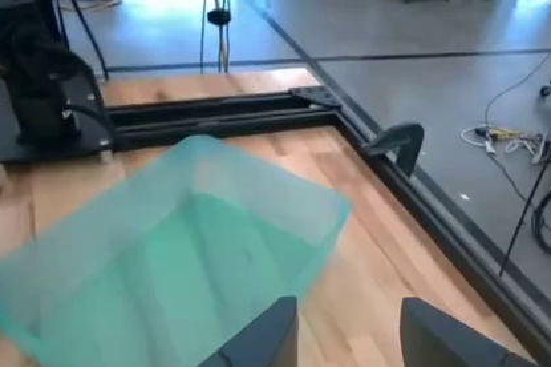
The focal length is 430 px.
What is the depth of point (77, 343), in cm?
33.8
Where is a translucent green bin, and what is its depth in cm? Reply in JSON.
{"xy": [171, 278], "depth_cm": 39.6}
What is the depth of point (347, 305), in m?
0.405
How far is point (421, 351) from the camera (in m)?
0.090
